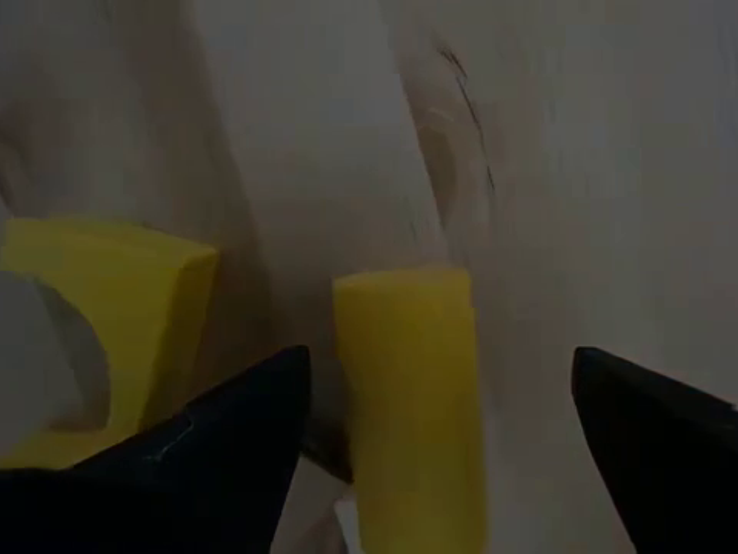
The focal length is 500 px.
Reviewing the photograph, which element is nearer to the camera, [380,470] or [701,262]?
[380,470]

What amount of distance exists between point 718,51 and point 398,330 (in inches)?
4.23

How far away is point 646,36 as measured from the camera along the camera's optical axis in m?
0.117

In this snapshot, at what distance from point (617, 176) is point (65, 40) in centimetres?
13.0

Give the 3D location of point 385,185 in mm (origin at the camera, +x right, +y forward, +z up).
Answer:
(4, 118, 22)

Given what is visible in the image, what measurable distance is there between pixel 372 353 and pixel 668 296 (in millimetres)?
83

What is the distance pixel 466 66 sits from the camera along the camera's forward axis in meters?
0.116

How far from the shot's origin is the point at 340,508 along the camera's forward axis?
0.125 metres

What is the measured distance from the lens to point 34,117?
11.2cm

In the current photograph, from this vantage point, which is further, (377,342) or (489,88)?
(489,88)

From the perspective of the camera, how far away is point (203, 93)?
11.4cm

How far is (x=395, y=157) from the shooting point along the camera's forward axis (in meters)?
0.118

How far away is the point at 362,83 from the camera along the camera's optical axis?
0.115 metres

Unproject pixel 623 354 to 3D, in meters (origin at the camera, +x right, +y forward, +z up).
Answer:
(0.067, 0.127, -0.020)

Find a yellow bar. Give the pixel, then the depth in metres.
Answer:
(409, 410), 0.097 metres

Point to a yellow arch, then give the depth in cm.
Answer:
[137,327], 8.9 cm

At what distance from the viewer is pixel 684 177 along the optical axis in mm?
122

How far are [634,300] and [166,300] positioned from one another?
110 mm
